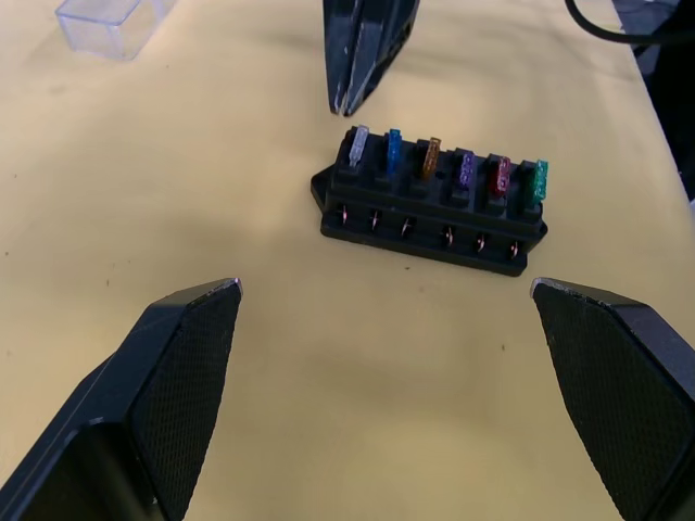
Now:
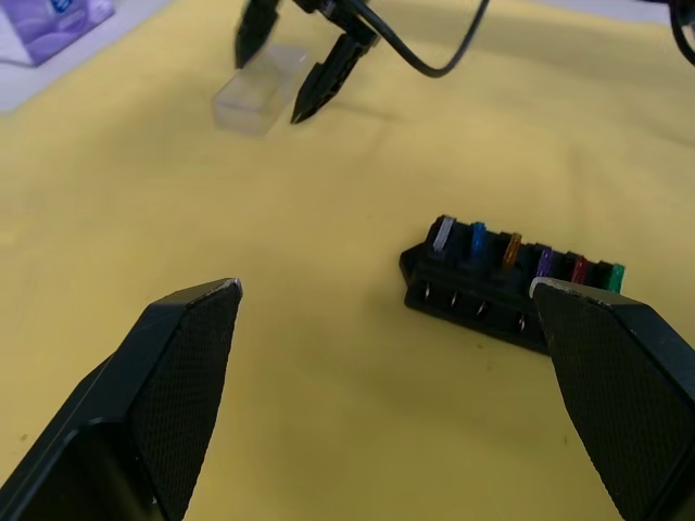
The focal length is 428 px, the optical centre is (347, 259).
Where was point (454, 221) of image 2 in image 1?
[367, 132]
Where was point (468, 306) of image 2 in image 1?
[390, 226]
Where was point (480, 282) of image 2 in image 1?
[401, 197]
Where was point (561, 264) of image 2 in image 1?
[484, 167]
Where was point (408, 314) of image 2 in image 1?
[326, 242]
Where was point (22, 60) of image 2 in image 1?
out of view
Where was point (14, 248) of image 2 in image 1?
out of view
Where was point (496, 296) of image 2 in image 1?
[420, 210]
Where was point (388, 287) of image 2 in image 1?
[300, 216]
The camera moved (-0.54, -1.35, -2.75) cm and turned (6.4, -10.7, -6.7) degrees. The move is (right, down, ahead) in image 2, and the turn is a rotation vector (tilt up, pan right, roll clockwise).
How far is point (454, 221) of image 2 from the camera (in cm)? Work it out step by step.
Same point in image 1: (367, 132)
Lens distortion: small
Corrected for the turn = (367, 132) rotated by (-6.4, 10.7, 6.7) degrees = (459, 188)
Shift in y = 188 − 221 = -33 px
Pixels from centre = 188 − 259 = -71 px
Depth = (focal length × move down − pixels from centre × move ahead) / shift = (428 × (-1.35) − (-71) × (-2.75)) / (-33) = (-577.8 − 195.25) / (-33) = -773.05 / (-33) = 23.4 cm
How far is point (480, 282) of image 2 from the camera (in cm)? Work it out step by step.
Same point in image 1: (401, 197)
Lens distortion: small
Corrected for the turn = (401, 197) rotated by (-6.4, 10.7, 6.7) degrees = (489, 255)
Shift in y = 255 − 282 = -27 px
Pixels from centre = 255 − 259 = -4 px
Depth = (focal length × move down − pixels from centre × move ahead) / shift = (428 × (-1.35) − (-4) × (-2.75)) / (-27) = (-577.8 − 11) / (-27) = -588.8 / (-27) = 21.8 cm
